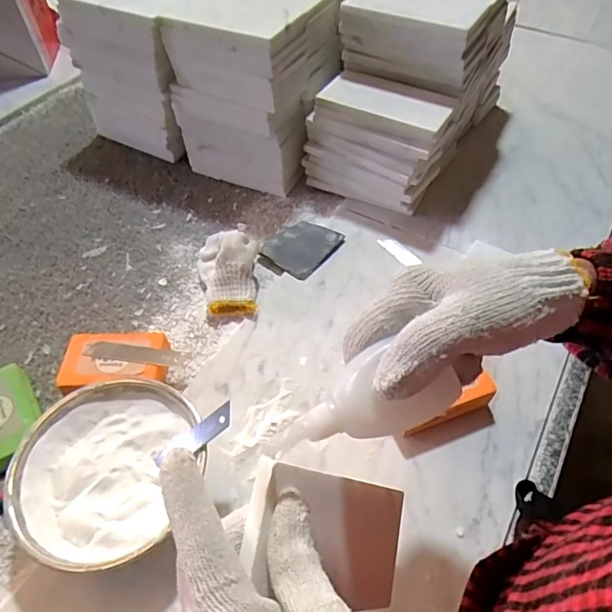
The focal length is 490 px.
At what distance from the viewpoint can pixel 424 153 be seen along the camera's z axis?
1.801 ft

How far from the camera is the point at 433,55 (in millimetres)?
560

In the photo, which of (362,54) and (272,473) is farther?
(362,54)

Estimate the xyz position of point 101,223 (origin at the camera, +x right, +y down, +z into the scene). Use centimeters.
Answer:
(-27.2, -10.9, 65.4)

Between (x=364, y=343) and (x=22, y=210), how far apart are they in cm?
61.2

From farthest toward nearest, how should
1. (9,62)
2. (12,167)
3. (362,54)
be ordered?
1. (9,62)
2. (12,167)
3. (362,54)

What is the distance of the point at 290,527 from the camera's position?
9.36 inches

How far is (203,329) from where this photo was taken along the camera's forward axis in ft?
1.753

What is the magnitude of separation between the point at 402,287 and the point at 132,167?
23.91 inches

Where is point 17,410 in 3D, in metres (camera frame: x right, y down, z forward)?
(-0.264, 0.095, 0.448)

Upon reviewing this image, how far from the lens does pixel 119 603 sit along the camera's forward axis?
363mm

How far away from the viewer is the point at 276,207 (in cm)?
65.9

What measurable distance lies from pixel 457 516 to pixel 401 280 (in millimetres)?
243

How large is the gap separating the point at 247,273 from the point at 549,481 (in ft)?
1.153

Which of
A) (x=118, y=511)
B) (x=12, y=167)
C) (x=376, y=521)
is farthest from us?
(x=12, y=167)

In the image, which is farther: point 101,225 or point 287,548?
point 101,225

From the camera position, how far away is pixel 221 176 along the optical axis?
0.709 meters

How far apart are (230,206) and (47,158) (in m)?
0.320

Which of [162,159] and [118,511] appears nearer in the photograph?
[118,511]

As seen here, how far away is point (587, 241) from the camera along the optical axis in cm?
61.7

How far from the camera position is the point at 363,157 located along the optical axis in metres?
0.597

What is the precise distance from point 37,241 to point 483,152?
643 millimetres

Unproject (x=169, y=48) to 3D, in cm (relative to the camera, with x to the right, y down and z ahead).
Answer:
(-16.7, -31.5, 60.2)
